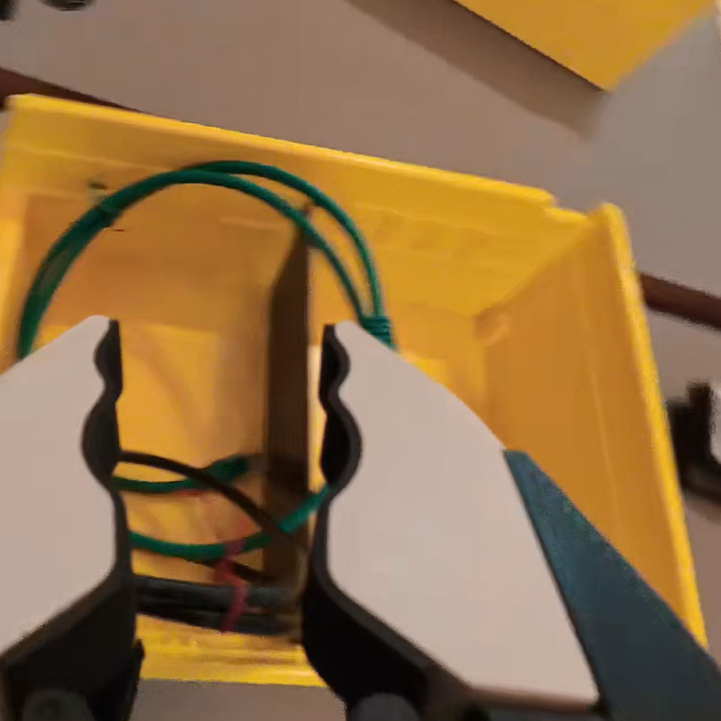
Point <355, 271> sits 0.36 m from the camera.
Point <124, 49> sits 0.38 m from the camera.
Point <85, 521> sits 0.07 m from the camera.
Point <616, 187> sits 0.50 m from the camera.
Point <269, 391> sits 0.34 m from the camera.
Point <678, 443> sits 0.43 m from the camera.
